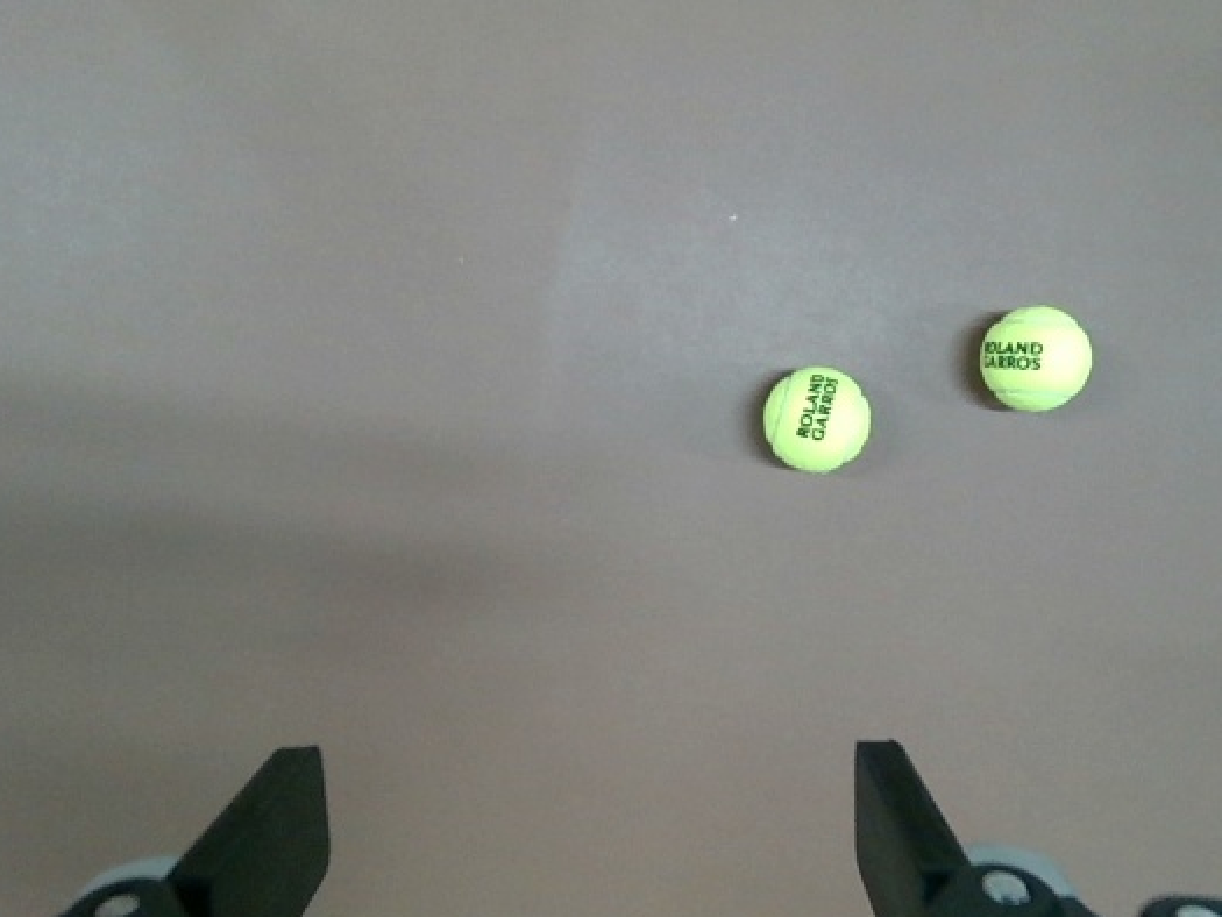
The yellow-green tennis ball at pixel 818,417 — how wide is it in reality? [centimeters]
about 6.5 cm
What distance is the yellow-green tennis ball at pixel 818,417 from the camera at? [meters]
about 0.561 m
